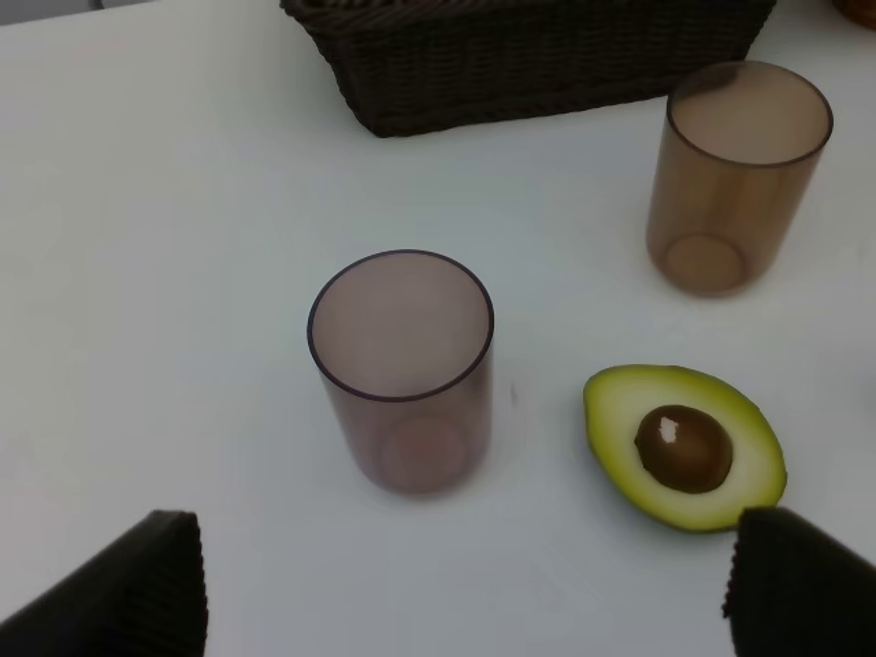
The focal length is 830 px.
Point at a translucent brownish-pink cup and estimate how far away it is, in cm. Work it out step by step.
Pixel: (400, 325)
Edge pixels: (401, 251), (401, 492)
Apparent size = 492 - 251 = 241 px
Physical size ≈ 10.9 cm
Distance from the camera = focal length × physical size / apparent size = 830 × 10.9 / 241 = 37.5 cm
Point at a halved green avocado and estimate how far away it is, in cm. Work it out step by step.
Pixel: (686, 445)
Edge pixels: (593, 448), (780, 448)
Apparent size = 780 - 593 = 187 px
Physical size ≈ 7.6 cm
Distance from the camera = focal length × physical size / apparent size = 830 × 7.6 / 187 = 33.7 cm
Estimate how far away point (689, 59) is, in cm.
49.9
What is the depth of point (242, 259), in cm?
47.2
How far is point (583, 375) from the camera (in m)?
0.416
